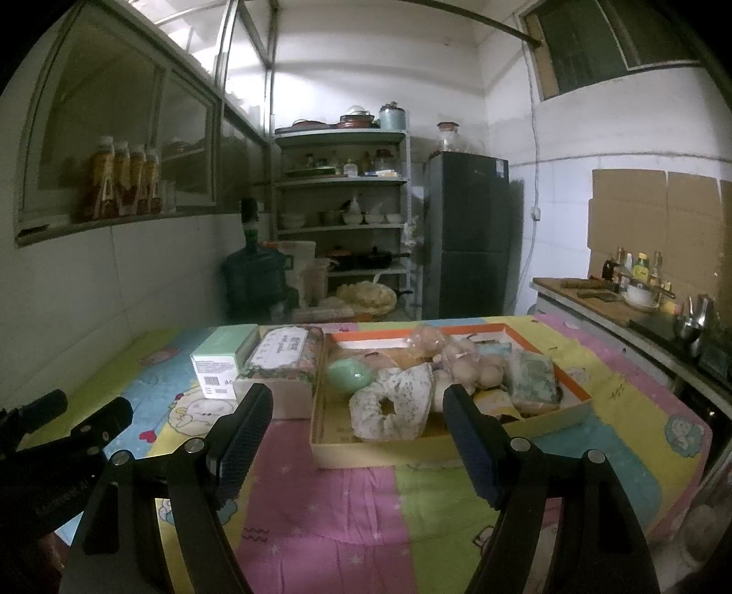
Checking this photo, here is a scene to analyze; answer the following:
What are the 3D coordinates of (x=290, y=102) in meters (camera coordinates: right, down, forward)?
(-0.603, -1.826, 1.905)

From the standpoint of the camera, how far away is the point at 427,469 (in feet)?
0.706

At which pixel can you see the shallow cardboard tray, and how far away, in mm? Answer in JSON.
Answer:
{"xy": [320, 450], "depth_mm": 210}

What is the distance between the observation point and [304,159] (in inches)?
80.94

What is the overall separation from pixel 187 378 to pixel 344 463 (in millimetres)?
282

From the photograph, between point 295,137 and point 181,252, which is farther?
point 295,137

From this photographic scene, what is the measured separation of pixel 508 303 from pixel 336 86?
7.992ft

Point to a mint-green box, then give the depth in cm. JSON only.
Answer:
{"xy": [224, 361], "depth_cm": 29.5}

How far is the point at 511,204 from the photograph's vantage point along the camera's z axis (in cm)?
200.4

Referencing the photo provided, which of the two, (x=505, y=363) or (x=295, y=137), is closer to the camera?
(x=505, y=363)

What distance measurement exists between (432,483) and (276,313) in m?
0.974

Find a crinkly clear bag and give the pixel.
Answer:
(426,341)

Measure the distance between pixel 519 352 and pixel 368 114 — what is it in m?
2.120

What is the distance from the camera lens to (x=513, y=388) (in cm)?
25.6

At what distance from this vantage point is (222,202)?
3.937 ft

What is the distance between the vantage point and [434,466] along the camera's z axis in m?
0.218

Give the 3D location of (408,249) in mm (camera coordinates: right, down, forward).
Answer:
(395, -509, 2249)

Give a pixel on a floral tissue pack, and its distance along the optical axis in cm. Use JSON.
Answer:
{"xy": [279, 361], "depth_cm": 29.1}

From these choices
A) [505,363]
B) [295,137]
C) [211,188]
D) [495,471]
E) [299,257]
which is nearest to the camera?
[495,471]

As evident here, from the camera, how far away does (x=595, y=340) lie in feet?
1.336

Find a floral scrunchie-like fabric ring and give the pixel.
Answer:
(389, 411)

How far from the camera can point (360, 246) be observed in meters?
2.269

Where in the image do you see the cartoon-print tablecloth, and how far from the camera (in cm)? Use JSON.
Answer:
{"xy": [330, 517], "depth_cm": 17.3}
